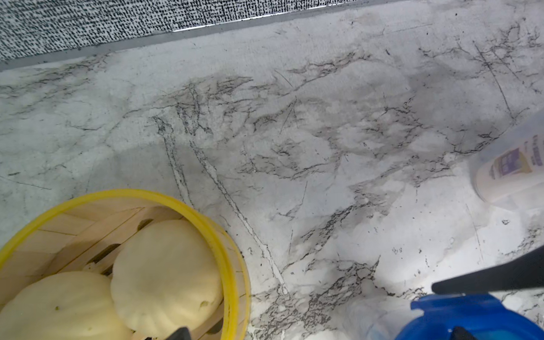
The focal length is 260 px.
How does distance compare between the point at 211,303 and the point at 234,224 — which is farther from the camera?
the point at 234,224

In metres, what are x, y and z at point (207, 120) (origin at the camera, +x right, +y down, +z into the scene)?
(-0.061, -0.044, 0.273)

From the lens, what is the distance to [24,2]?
30.1 centimetres

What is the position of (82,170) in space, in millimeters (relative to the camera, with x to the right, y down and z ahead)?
(-169, 2, 265)

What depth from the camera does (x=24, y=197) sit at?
261 mm

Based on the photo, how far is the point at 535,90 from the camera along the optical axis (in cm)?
26.0

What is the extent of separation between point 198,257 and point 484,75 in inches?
13.62

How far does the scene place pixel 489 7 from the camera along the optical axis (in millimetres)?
298

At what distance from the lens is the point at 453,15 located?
29.8cm

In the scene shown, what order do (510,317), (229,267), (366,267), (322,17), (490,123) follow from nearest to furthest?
(510,317), (229,267), (366,267), (490,123), (322,17)

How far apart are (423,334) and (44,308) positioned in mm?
208

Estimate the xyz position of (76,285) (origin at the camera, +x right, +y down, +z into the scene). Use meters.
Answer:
(-0.124, 0.071, 0.182)

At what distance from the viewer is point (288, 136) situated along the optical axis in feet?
0.861

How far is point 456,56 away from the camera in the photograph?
28.0cm

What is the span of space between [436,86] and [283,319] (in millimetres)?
276

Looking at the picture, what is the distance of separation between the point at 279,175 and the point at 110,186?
152 millimetres

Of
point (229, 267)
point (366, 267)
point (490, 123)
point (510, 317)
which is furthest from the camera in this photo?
point (490, 123)

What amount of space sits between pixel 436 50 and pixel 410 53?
0.033 meters

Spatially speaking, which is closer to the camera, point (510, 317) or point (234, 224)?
point (510, 317)

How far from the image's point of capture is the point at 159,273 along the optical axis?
16.9 centimetres

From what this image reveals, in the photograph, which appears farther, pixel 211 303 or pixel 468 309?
pixel 211 303

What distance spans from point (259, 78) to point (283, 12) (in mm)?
87

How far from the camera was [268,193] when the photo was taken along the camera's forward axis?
24.6 centimetres
